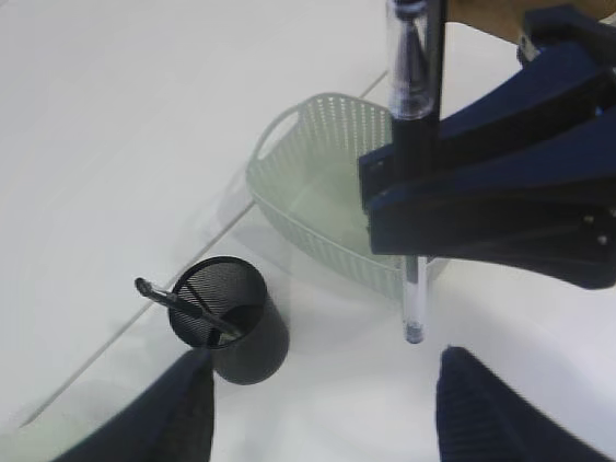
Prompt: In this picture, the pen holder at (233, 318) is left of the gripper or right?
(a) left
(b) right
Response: (a)

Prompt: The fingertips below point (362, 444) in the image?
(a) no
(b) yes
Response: (a)

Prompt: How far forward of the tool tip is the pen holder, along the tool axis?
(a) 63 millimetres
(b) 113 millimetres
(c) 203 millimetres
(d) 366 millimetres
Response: (d)

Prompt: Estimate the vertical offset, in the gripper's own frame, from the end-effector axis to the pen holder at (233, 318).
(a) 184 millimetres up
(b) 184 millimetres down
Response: (b)

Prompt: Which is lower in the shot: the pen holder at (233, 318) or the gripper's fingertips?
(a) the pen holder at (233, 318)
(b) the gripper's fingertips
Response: (b)

